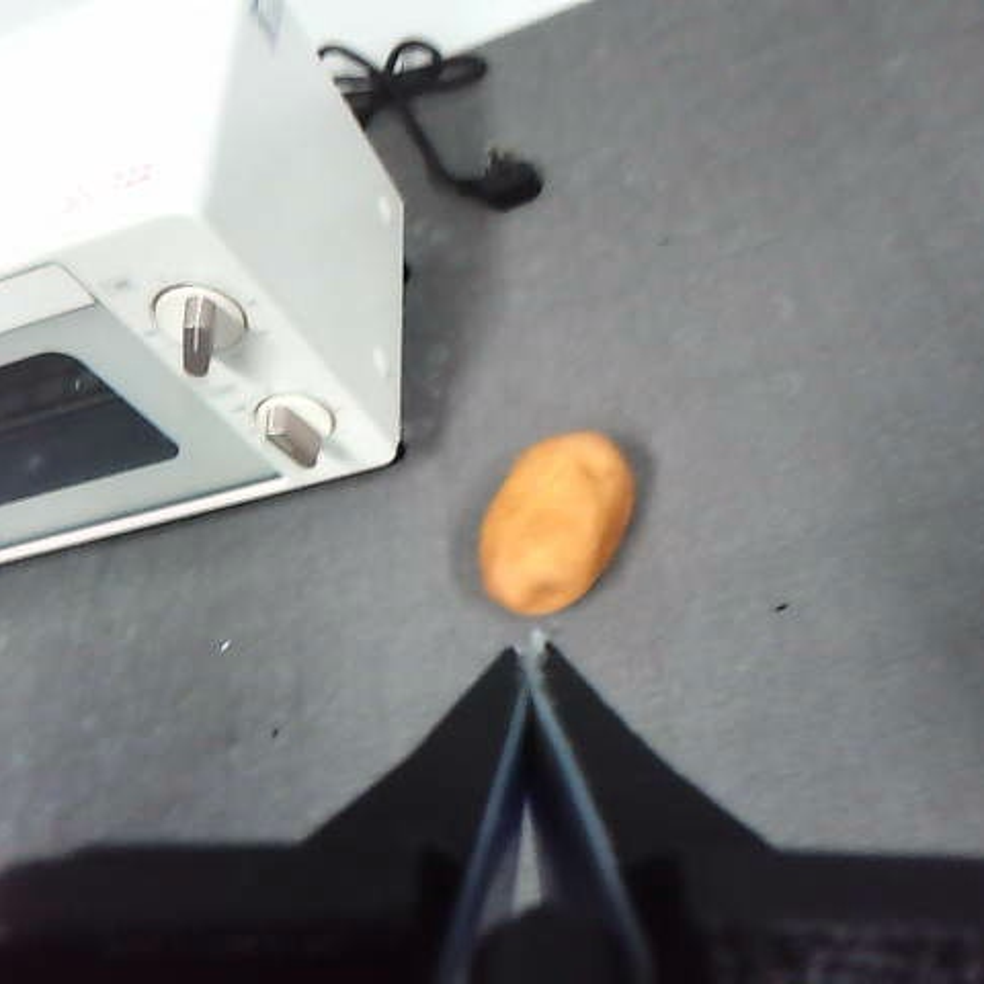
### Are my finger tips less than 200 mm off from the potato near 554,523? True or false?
false

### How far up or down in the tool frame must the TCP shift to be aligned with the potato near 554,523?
down by 87 mm

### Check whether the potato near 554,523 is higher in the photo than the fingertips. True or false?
true

